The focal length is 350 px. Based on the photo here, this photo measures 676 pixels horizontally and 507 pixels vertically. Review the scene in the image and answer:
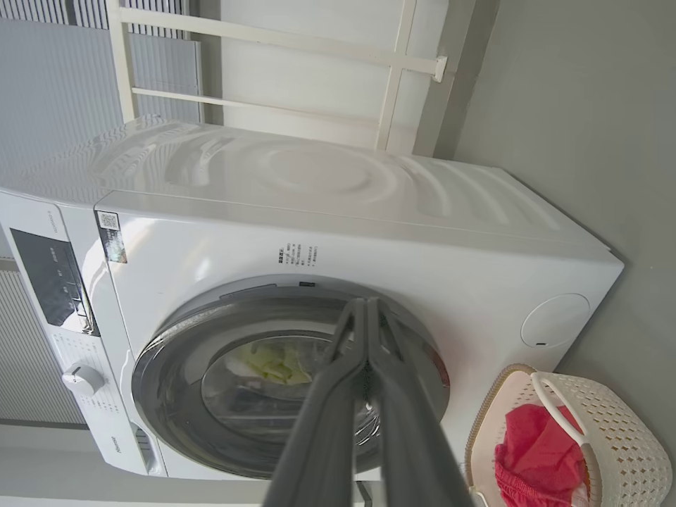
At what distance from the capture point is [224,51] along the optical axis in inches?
38.31

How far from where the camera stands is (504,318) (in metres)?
0.43

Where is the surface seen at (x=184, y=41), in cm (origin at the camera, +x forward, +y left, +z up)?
(95.1, 41.9, 58.0)

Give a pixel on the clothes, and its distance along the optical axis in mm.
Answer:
(534, 443), 425 mm

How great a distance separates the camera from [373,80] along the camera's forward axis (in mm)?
1035

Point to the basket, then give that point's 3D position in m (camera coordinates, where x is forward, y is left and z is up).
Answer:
(631, 437), at (0.333, -0.305, -0.192)

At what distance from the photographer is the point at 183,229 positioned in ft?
1.16

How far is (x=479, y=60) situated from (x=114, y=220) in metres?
0.96

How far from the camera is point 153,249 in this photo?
0.36 meters

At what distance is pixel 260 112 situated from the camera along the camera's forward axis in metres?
1.06

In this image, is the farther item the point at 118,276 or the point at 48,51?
the point at 48,51

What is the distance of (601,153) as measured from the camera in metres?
0.48

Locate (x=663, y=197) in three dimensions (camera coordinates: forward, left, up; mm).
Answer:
(382, -388, 67)

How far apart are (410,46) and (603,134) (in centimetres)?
70.5

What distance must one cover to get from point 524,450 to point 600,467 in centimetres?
13.6

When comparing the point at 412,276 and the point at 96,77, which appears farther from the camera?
the point at 96,77

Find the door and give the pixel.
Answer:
(259,380)

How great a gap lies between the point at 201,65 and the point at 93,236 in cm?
82.0

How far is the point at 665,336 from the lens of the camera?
365 millimetres

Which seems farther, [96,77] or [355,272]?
[96,77]
